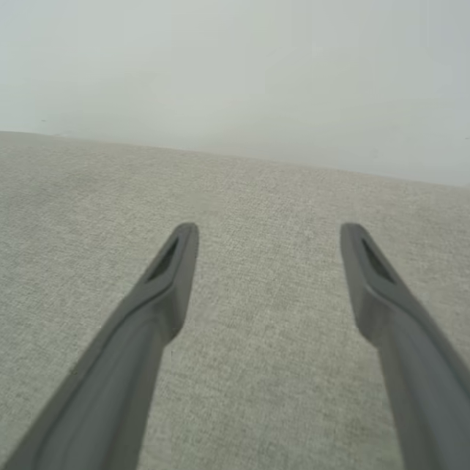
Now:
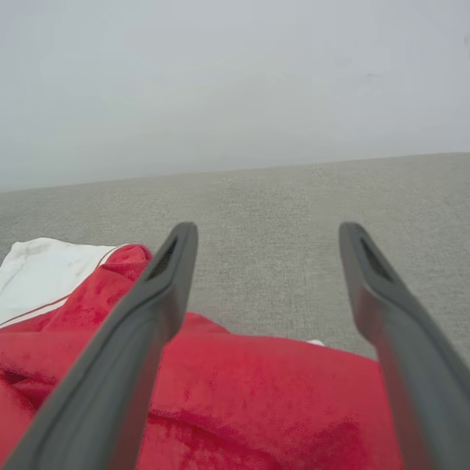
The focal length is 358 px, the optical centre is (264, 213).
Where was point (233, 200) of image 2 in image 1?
[431, 243]
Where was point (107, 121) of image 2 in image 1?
[238, 75]
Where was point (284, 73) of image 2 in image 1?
out of view
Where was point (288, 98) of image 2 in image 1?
out of view
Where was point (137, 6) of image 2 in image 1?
out of view
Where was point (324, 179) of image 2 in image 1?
out of view
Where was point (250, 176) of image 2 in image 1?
[450, 200]
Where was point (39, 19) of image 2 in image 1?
out of view
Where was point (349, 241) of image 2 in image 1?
on the gripper
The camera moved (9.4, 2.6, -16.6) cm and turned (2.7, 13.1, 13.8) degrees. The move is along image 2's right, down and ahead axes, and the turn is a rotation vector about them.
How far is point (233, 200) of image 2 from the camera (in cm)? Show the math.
Match in image 1: (431, 243)
Lens distortion: small
Without the rotation = (431, 243) rotated by (-2.7, -13.1, -13.8) degrees = (344, 229)
Shift in x = 344 - 233 = 111 px
Pixels from centre = 344 - 264 = 80 px
Depth = (focal length * move right - pixels from centre * move ahead) / shift = (358 * 9.4 - 80 * (-16.6)) / 111 = (3365.2 - (-1328)) / 111 = 4693.2 / 111 = 42.3 cm
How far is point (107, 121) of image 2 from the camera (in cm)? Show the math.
Match in image 1: (238, 75)
Lens distortion: small
Without the rotation = (238, 75) rotated by (-2.7, -13.1, -13.8) degrees = (123, 108)
Shift in x = 123 - 107 = 16 px
Pixels from centre = 123 - 264 = -141 px
Depth = (focal length * move right - pixels from centre * move ahead) / shift = (358 * 9.4 - (-141) * (-16.6)) / 16 = (3365.2 - 2340.6) / 16 = 1024.6 / 16 = 64.0 cm
